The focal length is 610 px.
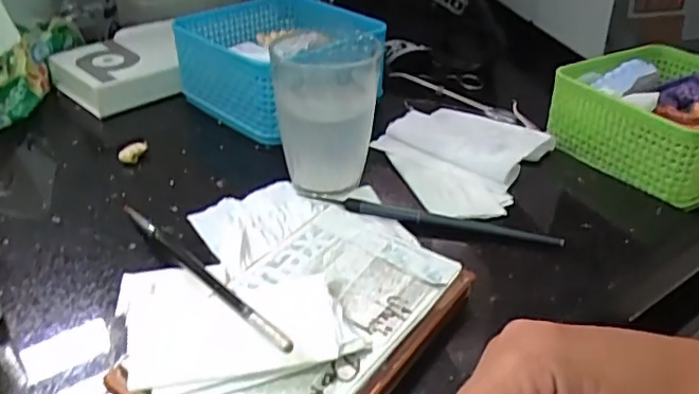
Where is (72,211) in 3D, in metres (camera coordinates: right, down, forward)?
(-0.172, 0.009, 0.381)

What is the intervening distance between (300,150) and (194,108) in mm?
168

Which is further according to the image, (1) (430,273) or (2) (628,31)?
(2) (628,31)

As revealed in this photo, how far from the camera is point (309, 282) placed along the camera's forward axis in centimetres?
28.7

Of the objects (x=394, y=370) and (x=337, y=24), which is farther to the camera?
(x=337, y=24)

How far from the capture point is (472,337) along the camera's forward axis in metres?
0.321

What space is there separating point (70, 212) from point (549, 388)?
30.6cm

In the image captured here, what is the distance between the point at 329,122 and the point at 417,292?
0.117 m

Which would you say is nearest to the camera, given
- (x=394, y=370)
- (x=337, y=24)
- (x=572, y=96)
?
(x=394, y=370)

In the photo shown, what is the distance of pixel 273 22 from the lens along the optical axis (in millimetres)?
559

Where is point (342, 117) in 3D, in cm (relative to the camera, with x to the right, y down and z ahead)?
(-0.4, -4.6, 35.5)

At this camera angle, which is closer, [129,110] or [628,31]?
[129,110]

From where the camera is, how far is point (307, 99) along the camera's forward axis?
349 millimetres

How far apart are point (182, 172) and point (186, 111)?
101mm

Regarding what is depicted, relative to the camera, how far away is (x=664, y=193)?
417 mm

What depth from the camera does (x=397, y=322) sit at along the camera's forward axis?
27.9 cm

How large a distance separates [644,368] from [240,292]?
0.576 feet

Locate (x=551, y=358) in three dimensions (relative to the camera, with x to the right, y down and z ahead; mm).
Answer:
(63, 50, 192)

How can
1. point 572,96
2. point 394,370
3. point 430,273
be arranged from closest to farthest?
point 394,370 → point 430,273 → point 572,96

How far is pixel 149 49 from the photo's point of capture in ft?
1.761

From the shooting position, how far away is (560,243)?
357 millimetres

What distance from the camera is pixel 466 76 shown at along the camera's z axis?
61.2cm

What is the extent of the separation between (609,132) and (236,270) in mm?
285
